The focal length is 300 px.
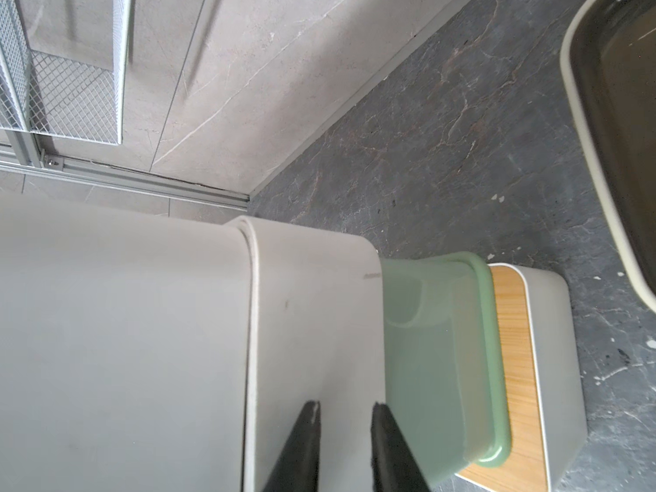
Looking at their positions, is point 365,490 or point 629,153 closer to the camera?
point 365,490

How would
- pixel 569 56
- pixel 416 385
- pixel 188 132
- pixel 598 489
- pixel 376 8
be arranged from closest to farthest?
pixel 416 385 → pixel 569 56 → pixel 598 489 → pixel 376 8 → pixel 188 132

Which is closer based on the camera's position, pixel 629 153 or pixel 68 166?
pixel 629 153

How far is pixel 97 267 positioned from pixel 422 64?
0.395 metres

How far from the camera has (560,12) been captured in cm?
24.1

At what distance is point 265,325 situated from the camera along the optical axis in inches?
3.61

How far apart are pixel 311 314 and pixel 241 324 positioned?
0.075 feet

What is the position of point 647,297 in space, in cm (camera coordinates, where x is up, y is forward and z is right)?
(-2.5, 14.0, 16.5)

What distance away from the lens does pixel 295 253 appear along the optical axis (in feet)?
0.333

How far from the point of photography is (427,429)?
13.7cm

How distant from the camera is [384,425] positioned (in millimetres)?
82

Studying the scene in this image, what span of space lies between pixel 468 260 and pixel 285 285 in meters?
0.140

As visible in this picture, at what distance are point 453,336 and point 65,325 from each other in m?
0.157

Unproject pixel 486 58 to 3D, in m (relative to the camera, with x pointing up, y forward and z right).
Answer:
(0.178, 0.291, 0.163)

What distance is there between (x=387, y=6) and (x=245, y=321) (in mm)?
406

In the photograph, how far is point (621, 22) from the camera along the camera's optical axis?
0.158m

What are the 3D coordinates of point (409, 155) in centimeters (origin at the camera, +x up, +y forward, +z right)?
(10.6, 36.5, 10.3)

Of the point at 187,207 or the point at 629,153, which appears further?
the point at 187,207

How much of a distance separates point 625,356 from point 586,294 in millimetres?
44

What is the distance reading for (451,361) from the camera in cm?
15.3

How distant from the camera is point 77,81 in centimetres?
39.7

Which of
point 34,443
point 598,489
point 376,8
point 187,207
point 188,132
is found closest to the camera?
point 34,443

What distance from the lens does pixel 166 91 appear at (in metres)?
0.487
